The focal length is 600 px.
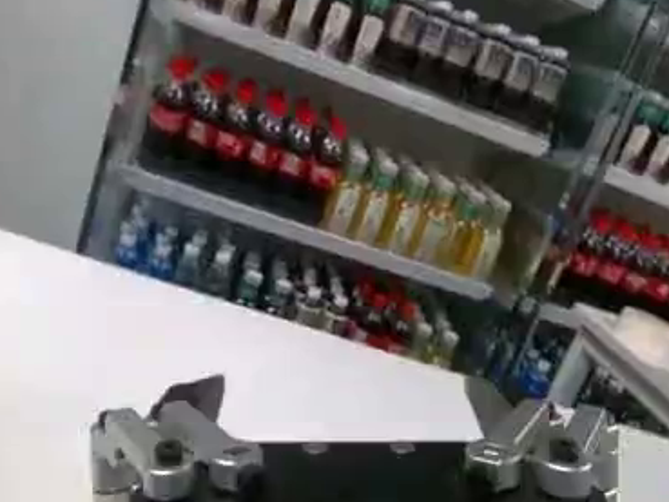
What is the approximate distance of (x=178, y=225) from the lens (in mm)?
1453

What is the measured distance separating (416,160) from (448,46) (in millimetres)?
297

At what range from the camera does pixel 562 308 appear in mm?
1373

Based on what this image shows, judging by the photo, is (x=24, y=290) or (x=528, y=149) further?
(x=528, y=149)

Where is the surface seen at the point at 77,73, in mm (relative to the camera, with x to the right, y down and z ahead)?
(-746, -514, 1692)

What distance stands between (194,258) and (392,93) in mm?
553

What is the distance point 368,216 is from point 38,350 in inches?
38.61

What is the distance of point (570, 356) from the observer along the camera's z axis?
130.8 cm

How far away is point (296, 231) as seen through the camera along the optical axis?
1.31m

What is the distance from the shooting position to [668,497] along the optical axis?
22.85 inches

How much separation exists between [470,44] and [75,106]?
113.2 centimetres

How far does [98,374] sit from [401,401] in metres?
0.27

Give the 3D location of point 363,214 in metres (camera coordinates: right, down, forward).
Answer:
(0.064, -0.082, 1.349)

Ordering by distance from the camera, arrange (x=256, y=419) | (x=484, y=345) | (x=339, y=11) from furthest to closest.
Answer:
(x=484, y=345)
(x=339, y=11)
(x=256, y=419)

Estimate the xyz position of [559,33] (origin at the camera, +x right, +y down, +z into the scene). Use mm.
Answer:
(546, -530, 1466)

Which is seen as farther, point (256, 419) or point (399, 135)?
point (399, 135)

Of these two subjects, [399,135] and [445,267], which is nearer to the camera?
[445,267]

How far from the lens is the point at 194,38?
1.48 metres

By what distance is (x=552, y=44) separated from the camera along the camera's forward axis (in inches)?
58.36

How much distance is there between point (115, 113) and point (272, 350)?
2.466 ft

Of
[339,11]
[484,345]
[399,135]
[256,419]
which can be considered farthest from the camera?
[399,135]

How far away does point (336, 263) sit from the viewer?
1557 mm

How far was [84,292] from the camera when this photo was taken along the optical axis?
0.53m
